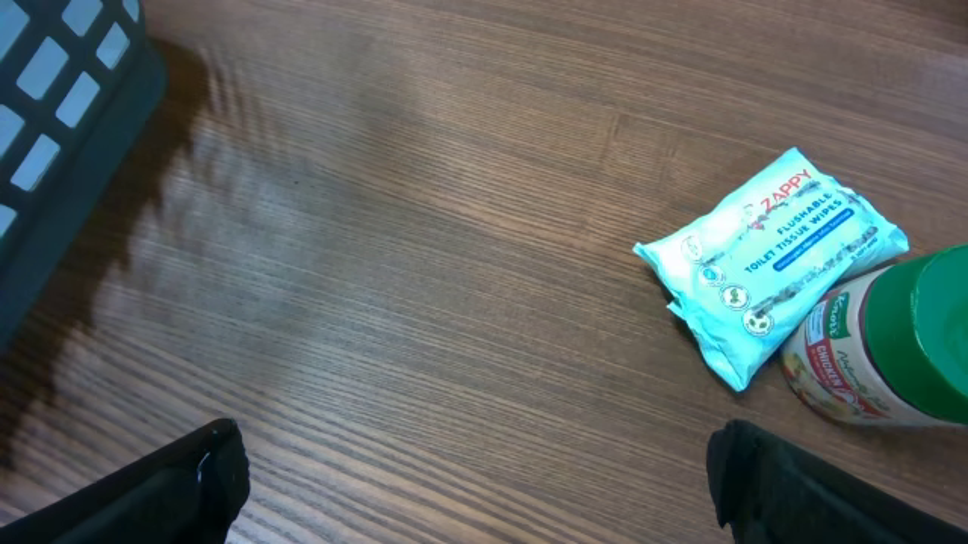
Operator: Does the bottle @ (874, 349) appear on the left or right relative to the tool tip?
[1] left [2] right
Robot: 2
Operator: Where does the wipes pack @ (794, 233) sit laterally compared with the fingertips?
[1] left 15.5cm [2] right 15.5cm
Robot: 2
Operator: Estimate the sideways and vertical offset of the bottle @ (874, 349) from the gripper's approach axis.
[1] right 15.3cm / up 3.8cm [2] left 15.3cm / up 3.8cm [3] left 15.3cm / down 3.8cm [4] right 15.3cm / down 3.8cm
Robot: 4
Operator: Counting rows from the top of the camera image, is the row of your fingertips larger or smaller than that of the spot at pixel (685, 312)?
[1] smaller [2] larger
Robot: 2
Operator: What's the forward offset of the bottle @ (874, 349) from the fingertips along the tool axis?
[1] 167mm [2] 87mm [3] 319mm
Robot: 2
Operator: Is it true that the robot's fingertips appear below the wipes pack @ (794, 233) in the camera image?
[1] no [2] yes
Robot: 2
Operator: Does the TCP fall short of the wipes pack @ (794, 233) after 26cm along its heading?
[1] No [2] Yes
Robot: 1
